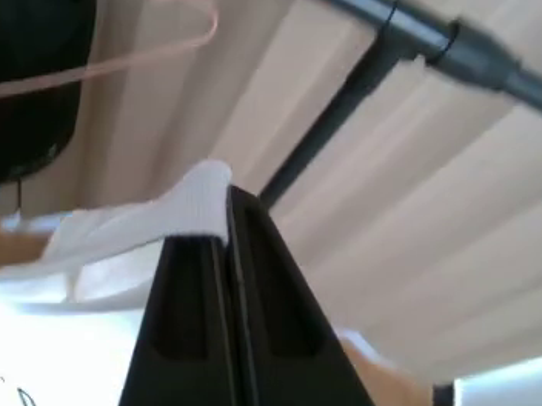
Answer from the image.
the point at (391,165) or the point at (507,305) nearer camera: the point at (391,165)
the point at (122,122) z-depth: 1015 mm
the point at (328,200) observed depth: 1115 mm
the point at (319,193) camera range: 1105 mm
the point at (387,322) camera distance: 1429 mm
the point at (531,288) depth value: 1159 mm
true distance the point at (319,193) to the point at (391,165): 171 mm
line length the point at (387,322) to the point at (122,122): 893 mm
